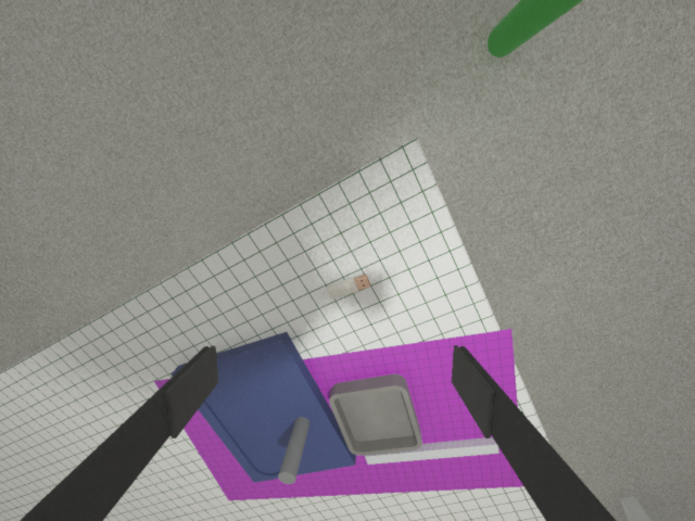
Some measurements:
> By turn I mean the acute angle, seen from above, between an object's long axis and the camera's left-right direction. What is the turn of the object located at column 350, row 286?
22 deg
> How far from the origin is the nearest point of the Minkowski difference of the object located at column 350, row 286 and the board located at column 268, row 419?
0.07 metres
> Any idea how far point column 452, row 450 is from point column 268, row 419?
0.22 metres
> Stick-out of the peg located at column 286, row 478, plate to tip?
0.06 metres
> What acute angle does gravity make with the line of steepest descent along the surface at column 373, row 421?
90 deg
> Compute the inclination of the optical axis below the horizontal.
68 deg
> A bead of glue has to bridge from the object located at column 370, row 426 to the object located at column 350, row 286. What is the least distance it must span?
0.11 metres
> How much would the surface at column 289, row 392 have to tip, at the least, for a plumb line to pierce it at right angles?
0 deg
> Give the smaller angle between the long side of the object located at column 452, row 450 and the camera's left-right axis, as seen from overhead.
16 deg
